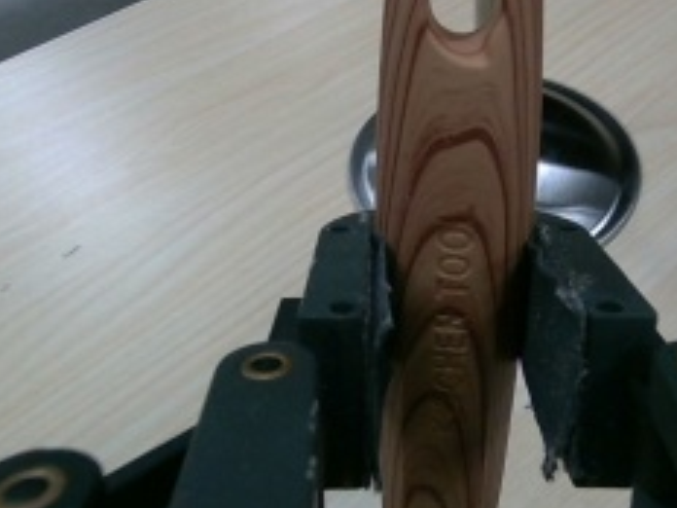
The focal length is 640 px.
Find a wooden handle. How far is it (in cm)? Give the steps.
Position in the image: (459, 232)
Opposite edges: (377, 215), (532, 219)
Size in the image = sqrt((532 - 377)^2 + (219 - 215)^2) = 155 px
Real size: about 2.3 cm
Depth = focal length * real size / size in the image = 640 * 2.3 / 155 = 9.5 cm
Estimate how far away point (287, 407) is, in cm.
6.4
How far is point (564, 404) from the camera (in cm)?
8.1
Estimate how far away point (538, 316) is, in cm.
9.2
